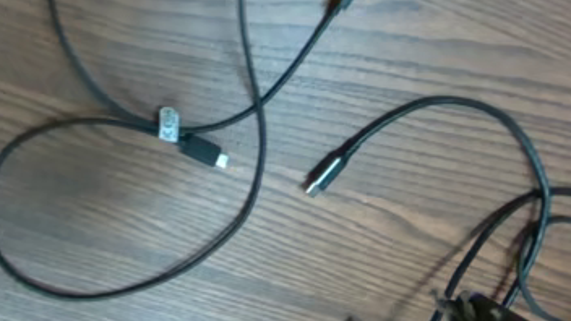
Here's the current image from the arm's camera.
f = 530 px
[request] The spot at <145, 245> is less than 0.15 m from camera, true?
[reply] No.
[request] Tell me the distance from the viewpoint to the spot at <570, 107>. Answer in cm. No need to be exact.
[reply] 36 cm.
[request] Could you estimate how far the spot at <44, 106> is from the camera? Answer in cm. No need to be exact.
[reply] 28 cm.
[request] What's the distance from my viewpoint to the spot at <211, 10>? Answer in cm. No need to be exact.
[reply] 29 cm.
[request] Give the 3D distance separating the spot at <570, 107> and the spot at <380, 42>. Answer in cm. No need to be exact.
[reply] 14 cm.
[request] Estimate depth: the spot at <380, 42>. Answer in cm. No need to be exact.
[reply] 32 cm.
